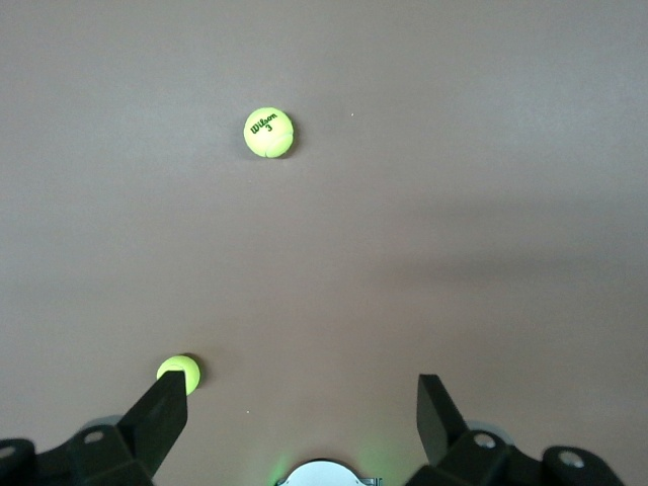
Q1. Work out how far the point at x=539, y=211 is from the camera's viewpoint. Use mm.
A1. About 599 mm

Q2. Work out how far the point at x=125, y=167 is from the point at x=112, y=305. Use mm.
A2. About 232 mm

Q3. Looking at this photo, is the point at x=94, y=412 or the point at x=29, y=63 farther from where the picture was taken?
A3. The point at x=94, y=412

Q4. In this photo, does the point at x=125, y=167 lie less than 310 mm from the point the shot was taken from? (yes/no)
A4. No

Q5. Quick one: depth of the point at x=112, y=305, in mm?
A5. About 657 mm

Q6. Checking: how far is the point at x=477, y=280 from my camera right now, in mm?
A6. About 626 mm

